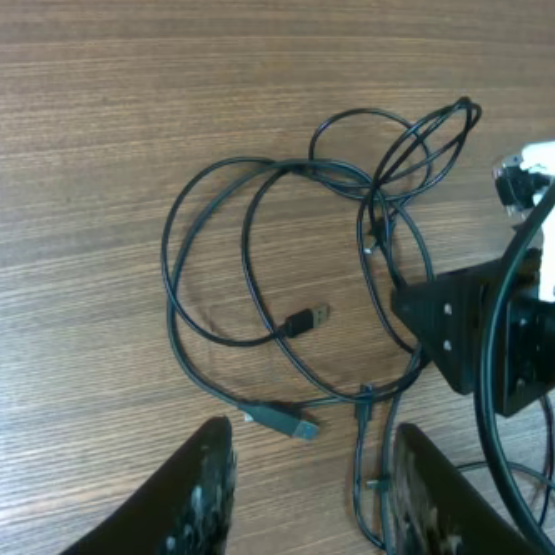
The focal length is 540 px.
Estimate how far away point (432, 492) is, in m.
0.07
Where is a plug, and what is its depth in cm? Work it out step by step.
Location: (282, 419)
Endpoints: (246, 405), (317, 431)
Size in the image = sqrt((317 - 246)^2 + (431 - 405)^2) = 76 px
Physical size ≈ 4.5 cm
Distance from the camera = focal length * physical size / size in the image = 540 * 4.5 / 76 = 32.0 cm
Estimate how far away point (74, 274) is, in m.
0.31
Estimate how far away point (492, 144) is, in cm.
41.9
